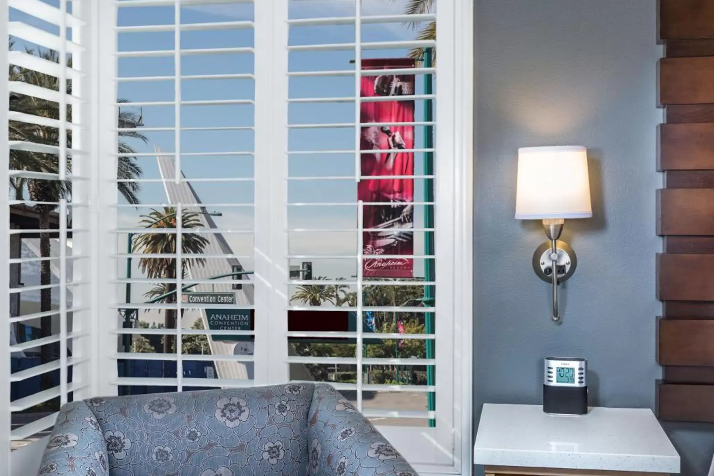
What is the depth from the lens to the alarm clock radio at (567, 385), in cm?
223.2
